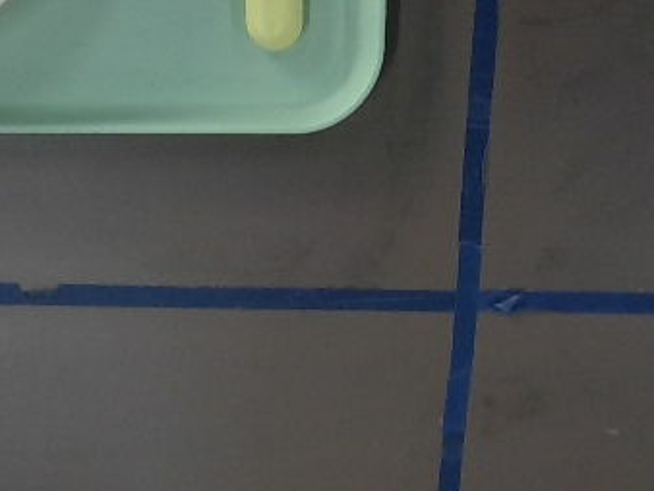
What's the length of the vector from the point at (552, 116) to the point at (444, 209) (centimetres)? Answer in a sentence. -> The distance is about 5.8 centimetres.
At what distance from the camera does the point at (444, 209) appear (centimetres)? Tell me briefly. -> About 37.8 centimetres.
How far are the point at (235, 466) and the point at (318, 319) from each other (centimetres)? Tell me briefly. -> Around 7.8 centimetres.
